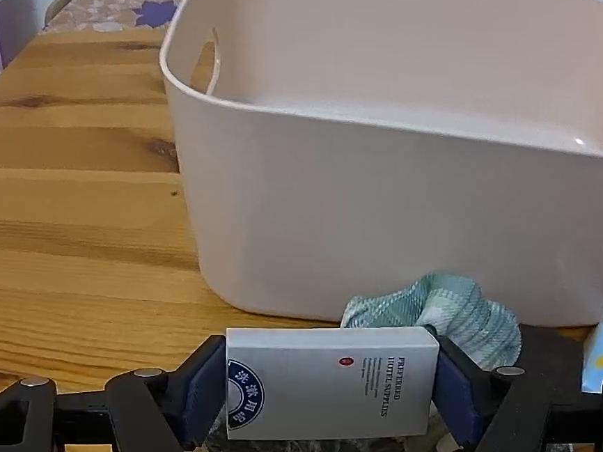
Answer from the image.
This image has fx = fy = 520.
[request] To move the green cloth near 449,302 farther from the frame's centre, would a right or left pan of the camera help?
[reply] left
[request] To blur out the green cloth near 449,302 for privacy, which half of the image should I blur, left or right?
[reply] right
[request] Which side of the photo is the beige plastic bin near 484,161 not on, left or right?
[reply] left
